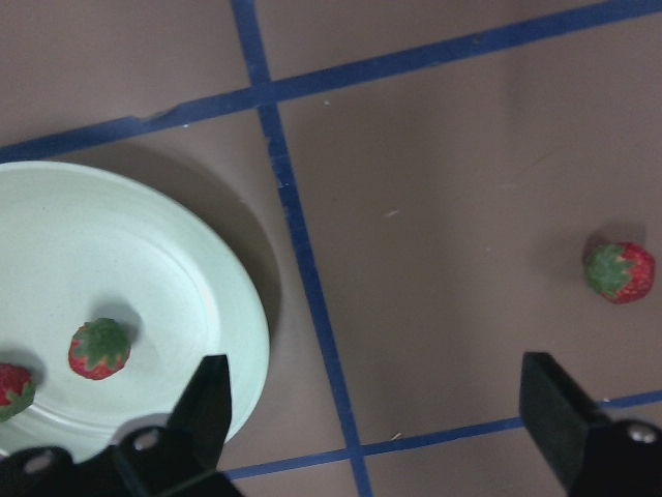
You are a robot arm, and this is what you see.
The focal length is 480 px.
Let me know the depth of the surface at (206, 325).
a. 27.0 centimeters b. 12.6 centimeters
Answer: a
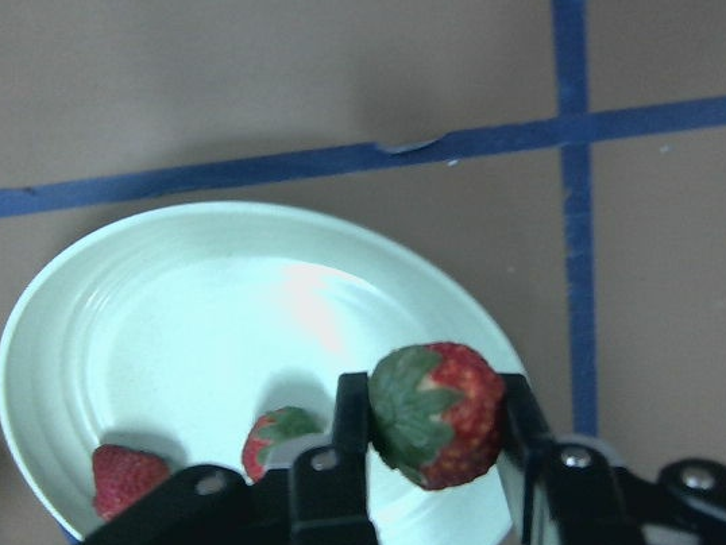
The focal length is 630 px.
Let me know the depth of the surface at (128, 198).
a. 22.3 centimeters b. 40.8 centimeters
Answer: a
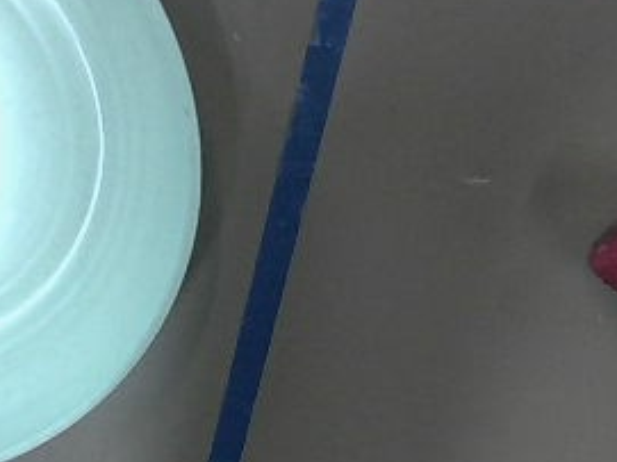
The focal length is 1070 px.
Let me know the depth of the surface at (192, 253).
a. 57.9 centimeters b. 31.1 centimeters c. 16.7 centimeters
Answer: b
